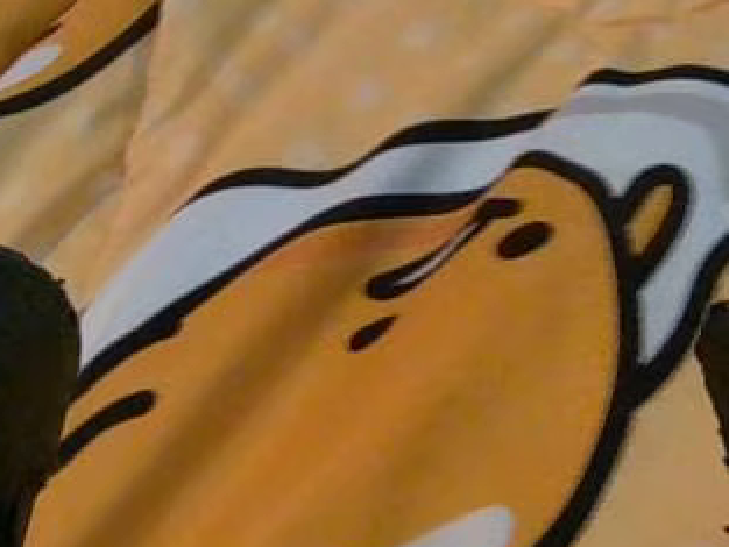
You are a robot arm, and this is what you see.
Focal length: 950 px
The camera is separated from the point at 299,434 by 7.8 inches.
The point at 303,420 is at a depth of 7.9 inches.
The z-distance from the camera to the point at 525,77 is 10.0 inches.
